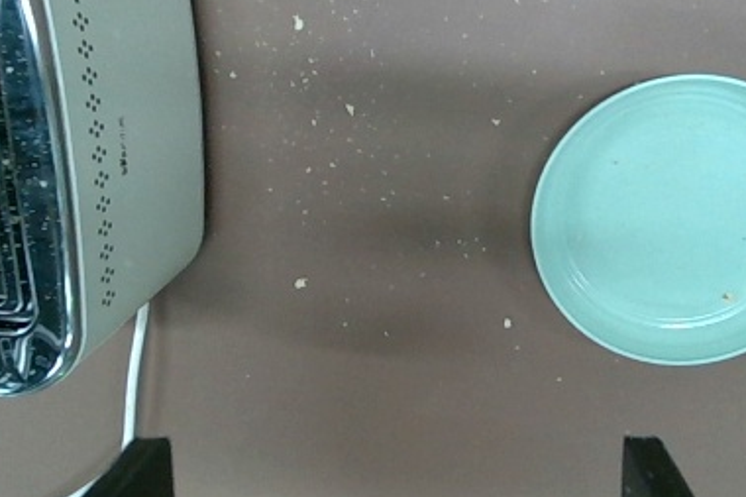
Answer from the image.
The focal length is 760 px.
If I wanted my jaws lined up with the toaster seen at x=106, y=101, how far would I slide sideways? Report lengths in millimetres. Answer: left by 163 millimetres
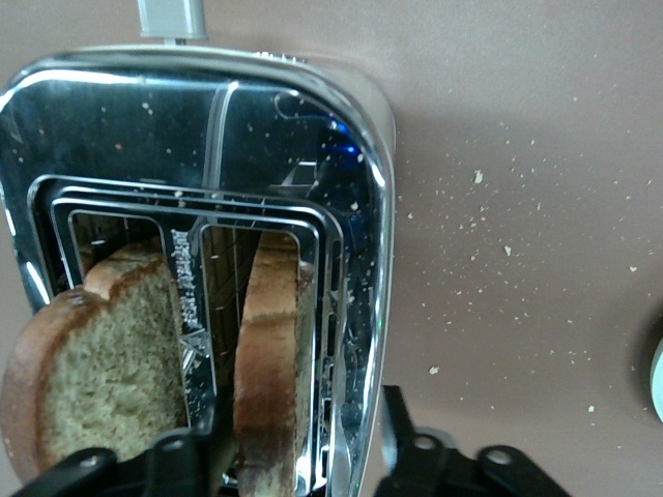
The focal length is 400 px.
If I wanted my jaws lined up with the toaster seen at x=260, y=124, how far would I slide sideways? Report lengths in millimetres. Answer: left by 13 millimetres
